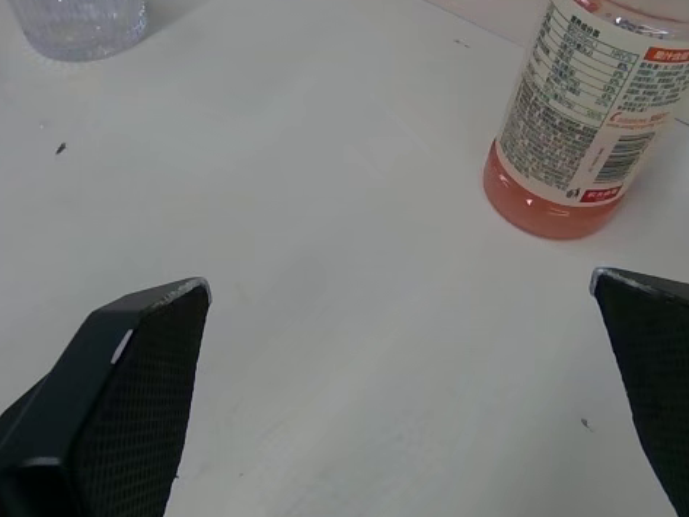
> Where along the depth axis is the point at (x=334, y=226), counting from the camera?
25.2 cm
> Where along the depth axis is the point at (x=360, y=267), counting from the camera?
24.0 cm
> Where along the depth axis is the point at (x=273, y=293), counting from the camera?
23.0 cm
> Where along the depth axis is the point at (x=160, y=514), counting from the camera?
7.8 cm
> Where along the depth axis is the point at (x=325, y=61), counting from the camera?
31.9 cm
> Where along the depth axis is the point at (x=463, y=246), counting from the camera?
24.9 cm
